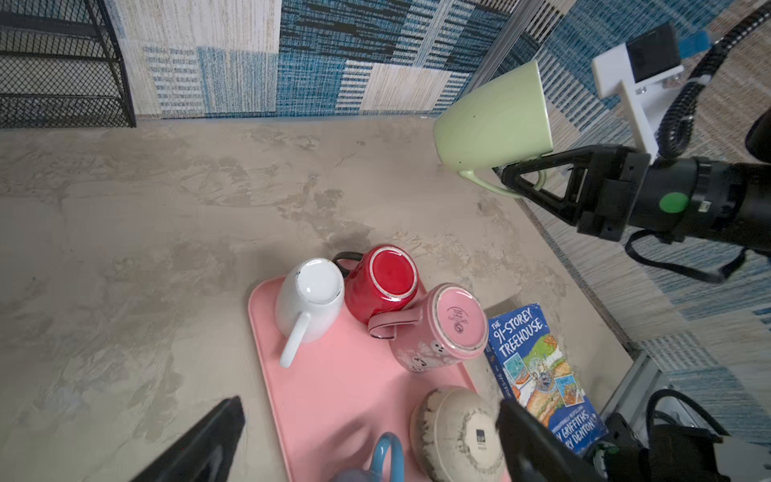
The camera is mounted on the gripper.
<question>Gripper's leading side when heading for the white mug at 309,303, camera view: right or left?</question>
<answer>left</answer>
<question>Is this statement false or true: the green handle at 467,174 is not to the left of the white mug at 309,303?</question>
<answer>true</answer>
